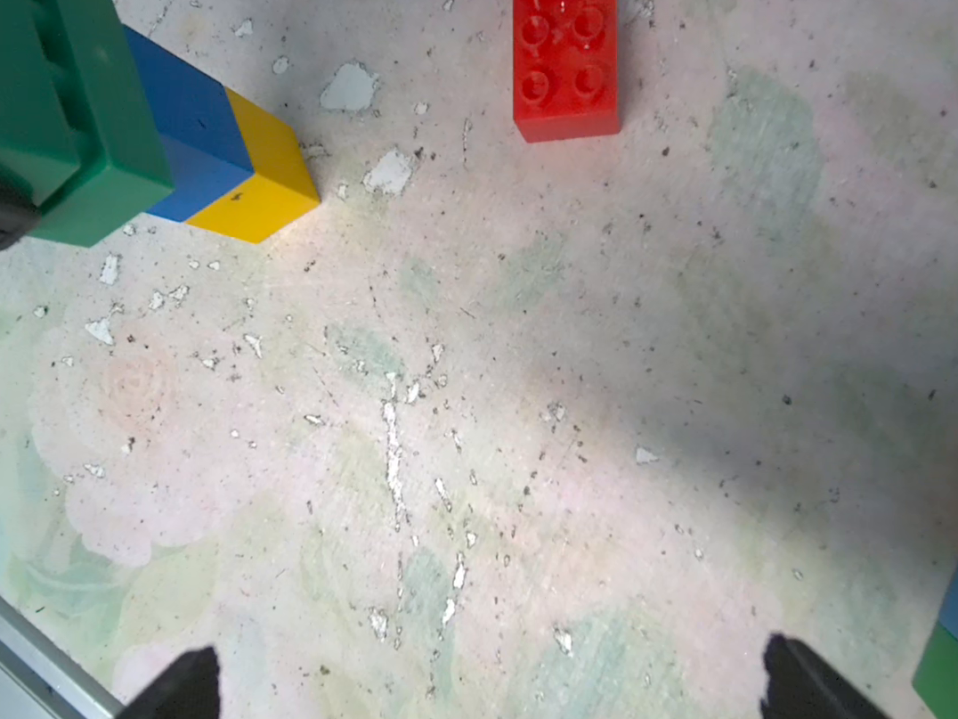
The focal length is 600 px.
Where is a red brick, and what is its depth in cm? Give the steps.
Pixel: (568, 15)
Opposite edges: (512, 18), (618, 16)
Span in the image = √((618 - 512)² + (18 - 16)²) = 106 px
Real span ≈ 3.2 cm
Distance from the camera = focal length · real span / span in the image = 600 · 3.2 / 106 = 18.1 cm
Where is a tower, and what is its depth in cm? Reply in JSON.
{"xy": [94, 91], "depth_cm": 13.6}
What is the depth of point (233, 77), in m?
0.241
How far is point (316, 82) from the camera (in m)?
0.230
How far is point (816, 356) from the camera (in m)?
0.178
